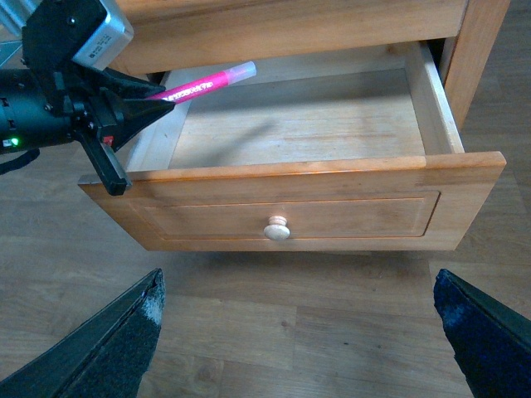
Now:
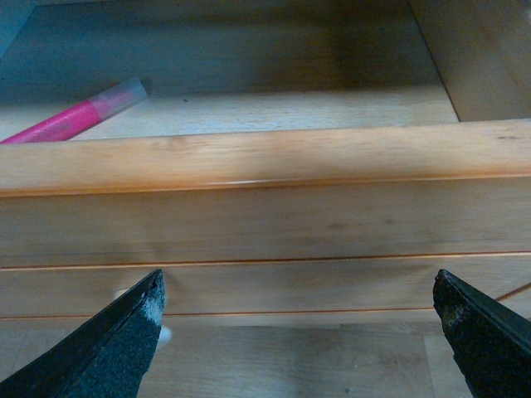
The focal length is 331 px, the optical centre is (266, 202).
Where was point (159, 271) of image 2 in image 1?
on the gripper
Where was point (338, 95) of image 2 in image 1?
[360, 101]
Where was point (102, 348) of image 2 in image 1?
on the gripper
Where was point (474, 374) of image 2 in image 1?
on the gripper
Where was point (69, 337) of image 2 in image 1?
on the gripper
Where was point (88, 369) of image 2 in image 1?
on the gripper
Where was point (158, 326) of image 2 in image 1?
on the gripper
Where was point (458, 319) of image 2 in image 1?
on the gripper
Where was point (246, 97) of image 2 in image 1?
[315, 104]
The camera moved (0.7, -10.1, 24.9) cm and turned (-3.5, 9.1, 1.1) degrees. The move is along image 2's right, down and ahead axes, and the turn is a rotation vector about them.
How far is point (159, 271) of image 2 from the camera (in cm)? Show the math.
Same point in image 1: it moves with the camera, so can't triangulate
Depth ≈ 8.8 cm
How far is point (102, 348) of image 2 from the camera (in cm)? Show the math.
Same point in image 1: it moves with the camera, so can't triangulate
Depth ≈ 6.9 cm
